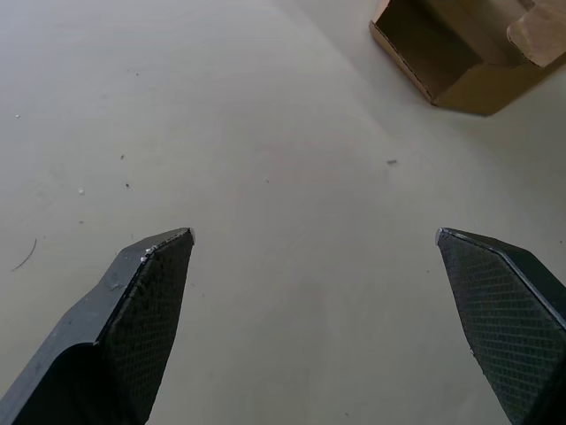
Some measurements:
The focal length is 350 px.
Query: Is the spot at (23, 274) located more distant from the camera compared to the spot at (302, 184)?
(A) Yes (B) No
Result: B
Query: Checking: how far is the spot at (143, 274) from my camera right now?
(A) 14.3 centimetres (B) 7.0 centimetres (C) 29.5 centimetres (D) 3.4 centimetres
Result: B
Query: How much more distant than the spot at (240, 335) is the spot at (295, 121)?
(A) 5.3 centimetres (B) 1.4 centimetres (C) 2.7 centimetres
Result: A
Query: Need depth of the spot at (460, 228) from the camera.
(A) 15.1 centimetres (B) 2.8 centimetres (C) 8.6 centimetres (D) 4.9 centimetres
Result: A
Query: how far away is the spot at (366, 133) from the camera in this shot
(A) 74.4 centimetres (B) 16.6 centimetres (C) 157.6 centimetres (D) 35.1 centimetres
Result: B
